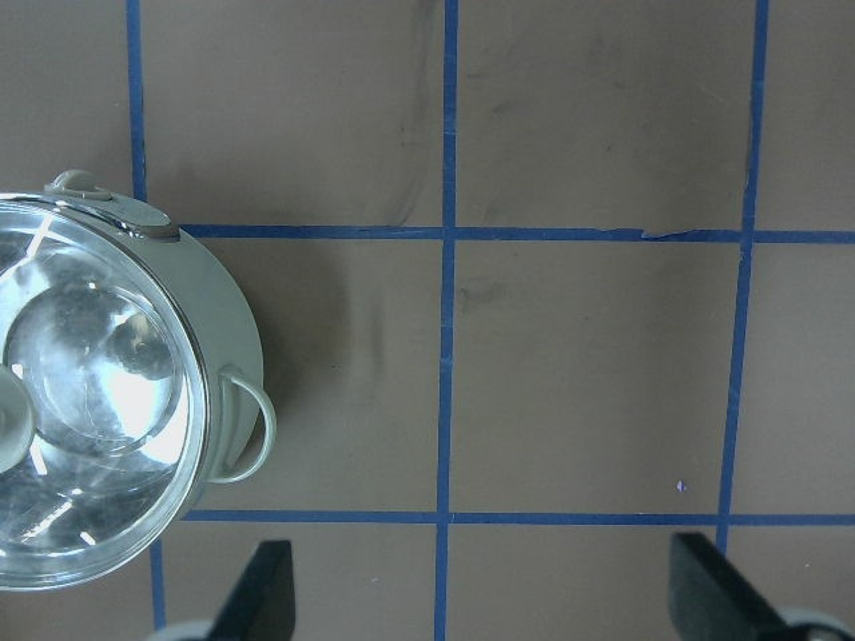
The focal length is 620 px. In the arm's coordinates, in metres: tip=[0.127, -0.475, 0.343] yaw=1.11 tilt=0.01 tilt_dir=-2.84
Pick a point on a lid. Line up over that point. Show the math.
Lid: at (102, 401)
Spot straight below the gripper: (450, 355)
Offset right in the image: about -0.259 m
Offset up in the image: about -0.022 m
Image right, in the arm's axes = (cos(yaw), sin(yaw)) = (cos(1.11), sin(1.11)) = (0.445, 0.896)
Image up, in the arm's axes = (-sin(yaw), cos(yaw)) = (-0.896, 0.445)
Move = offset right * image right + offset up * image up = -0.259 * (0.445, 0.896) + (-0.022) * (-0.896, 0.445) = (-0.096, -0.242) m
Goal = tip + move = (0.127, -0.475) + (-0.096, -0.242) = (0.031, -0.717) m
Distance to move = sqrt((-0.096)^2 + (-0.242)^2) = 0.260 m
Lined up to begin with (within 0.02 m)? 0.260 >= 0.02, so no
